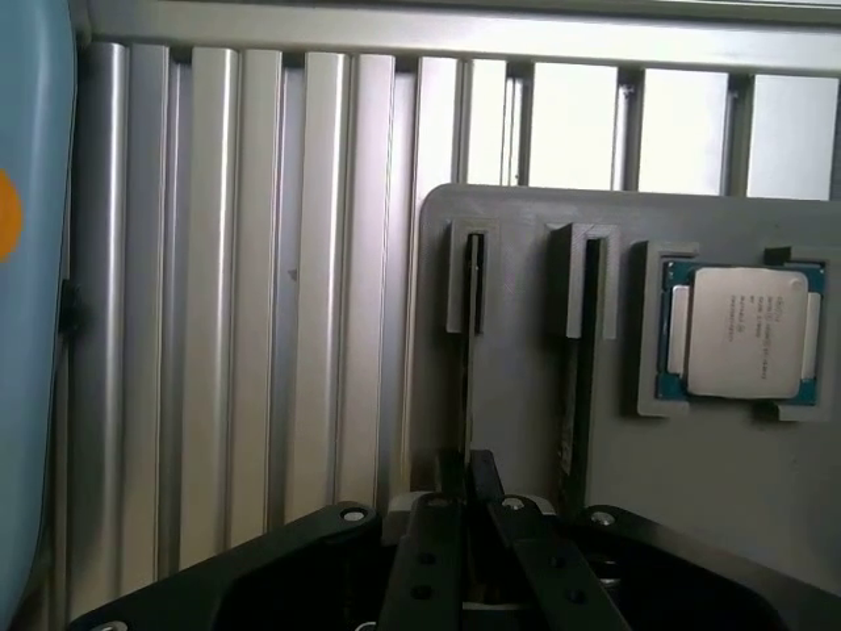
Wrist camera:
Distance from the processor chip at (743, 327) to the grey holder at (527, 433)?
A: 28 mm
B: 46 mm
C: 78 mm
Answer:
C
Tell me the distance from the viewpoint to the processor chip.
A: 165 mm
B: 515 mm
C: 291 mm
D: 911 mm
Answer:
A
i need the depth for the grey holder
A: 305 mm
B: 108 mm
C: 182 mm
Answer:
C
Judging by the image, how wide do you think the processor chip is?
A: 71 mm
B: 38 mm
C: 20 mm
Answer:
B
